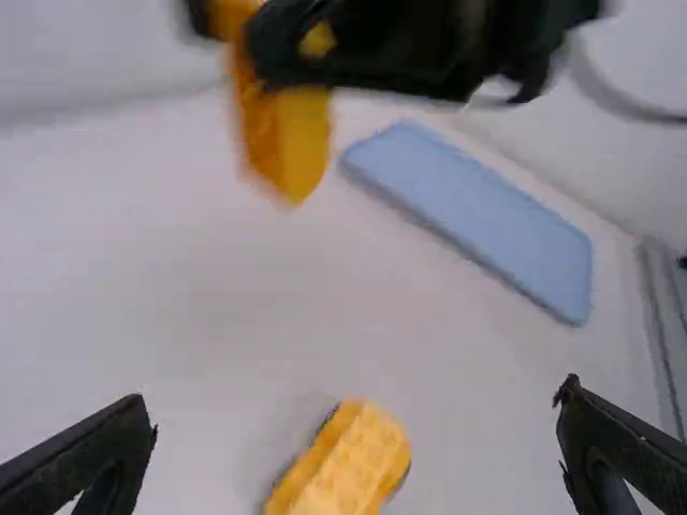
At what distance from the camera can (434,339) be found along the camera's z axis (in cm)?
39.6

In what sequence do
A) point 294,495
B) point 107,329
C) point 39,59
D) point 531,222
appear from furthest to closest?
1. point 531,222
2. point 39,59
3. point 107,329
4. point 294,495

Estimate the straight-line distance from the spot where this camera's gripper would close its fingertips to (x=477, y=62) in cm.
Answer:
10.6

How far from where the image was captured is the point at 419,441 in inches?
12.26

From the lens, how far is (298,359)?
32.0cm

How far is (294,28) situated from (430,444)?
298mm

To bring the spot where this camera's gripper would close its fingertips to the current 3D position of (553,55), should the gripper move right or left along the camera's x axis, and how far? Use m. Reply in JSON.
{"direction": "right", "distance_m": 0.063}

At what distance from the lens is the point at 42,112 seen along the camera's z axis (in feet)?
1.33

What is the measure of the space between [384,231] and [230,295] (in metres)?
0.22

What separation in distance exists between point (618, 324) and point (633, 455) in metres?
0.59

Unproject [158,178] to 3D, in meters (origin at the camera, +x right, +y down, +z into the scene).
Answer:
(-0.189, -0.081, 0.404)

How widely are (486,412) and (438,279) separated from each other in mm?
158

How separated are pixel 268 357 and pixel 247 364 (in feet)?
0.06

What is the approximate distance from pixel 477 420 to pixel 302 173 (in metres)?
0.30

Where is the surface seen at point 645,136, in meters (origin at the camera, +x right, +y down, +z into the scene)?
(0.523, -0.223, 0.741)

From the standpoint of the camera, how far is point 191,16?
0.374 feet

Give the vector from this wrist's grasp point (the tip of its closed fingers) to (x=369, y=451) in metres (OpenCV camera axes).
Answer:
(0.009, 0.078, 0.152)

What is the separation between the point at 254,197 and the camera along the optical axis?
1.451ft

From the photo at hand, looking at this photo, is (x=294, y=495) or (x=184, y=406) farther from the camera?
(x=184, y=406)

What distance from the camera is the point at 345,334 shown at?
35.8 cm

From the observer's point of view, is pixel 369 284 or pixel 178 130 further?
pixel 178 130

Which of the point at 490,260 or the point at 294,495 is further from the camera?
the point at 490,260

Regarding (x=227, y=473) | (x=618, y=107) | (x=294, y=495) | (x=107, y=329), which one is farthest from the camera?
(x=618, y=107)

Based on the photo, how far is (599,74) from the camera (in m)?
0.73

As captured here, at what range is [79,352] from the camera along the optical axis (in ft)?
0.85

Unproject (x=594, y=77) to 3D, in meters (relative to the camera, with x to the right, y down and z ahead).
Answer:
(0.426, -0.325, 0.732)

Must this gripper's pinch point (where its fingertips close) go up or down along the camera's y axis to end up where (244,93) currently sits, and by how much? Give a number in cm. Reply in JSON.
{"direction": "up", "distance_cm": 7.9}
